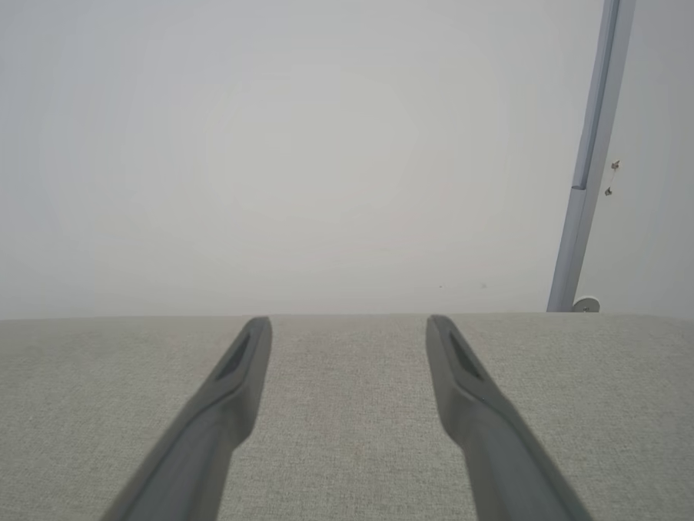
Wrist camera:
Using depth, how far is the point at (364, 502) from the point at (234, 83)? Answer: 18.9 inches
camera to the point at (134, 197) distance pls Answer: 21.6 inches
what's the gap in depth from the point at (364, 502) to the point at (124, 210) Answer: 12.9 inches
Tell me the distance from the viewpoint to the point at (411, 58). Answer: 18.4 inches
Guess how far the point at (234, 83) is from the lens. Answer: 19.1 inches
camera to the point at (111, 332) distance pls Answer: 17.4 inches
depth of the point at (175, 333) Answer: 16.7 inches
